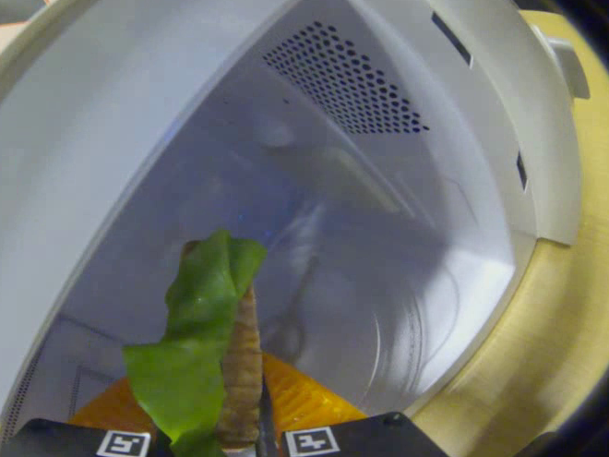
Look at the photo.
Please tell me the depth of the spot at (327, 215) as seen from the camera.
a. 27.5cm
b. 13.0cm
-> a
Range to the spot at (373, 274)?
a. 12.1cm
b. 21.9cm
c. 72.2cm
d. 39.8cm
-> b
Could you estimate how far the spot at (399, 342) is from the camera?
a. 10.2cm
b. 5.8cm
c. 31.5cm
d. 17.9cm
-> d
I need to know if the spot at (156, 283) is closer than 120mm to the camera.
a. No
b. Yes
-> a
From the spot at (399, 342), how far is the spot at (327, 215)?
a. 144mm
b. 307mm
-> a
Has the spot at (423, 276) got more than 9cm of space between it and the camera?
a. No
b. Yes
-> b
